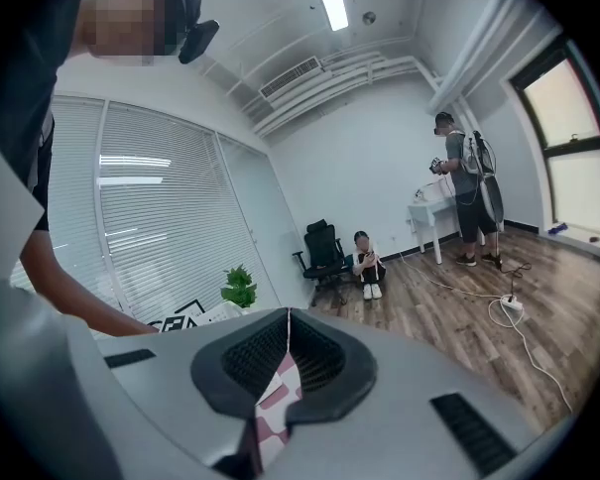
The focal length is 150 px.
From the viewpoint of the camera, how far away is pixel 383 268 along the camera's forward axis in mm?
1741

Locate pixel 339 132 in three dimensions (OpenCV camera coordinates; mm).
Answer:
(634, -1672, 2000)

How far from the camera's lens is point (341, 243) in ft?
7.682

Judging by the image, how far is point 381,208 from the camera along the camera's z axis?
6.760 feet

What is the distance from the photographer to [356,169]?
204.4 cm

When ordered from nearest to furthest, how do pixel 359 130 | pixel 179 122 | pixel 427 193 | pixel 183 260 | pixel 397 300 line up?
pixel 183 260
pixel 179 122
pixel 397 300
pixel 427 193
pixel 359 130

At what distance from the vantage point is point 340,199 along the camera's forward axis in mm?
2210

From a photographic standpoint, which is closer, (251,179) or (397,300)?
(397,300)

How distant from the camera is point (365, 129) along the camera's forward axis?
1.868 meters

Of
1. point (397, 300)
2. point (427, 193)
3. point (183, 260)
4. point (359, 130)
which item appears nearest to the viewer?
point (183, 260)

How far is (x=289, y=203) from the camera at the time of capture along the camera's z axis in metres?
2.422

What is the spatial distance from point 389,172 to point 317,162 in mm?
1093

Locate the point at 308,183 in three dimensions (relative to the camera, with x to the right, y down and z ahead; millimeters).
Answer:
(146, -893, 2298)

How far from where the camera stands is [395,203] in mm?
1978

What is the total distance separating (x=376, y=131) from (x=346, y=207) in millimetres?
1279

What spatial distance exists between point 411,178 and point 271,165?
2168 mm

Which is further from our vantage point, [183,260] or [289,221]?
[289,221]

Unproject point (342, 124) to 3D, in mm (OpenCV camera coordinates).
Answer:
(686, -1805, 1958)

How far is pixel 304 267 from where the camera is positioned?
2.048 m

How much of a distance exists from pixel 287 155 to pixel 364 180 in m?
1.321

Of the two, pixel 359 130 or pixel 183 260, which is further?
pixel 359 130

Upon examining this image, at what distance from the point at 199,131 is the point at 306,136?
5.505ft

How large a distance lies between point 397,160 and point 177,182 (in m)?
2.610
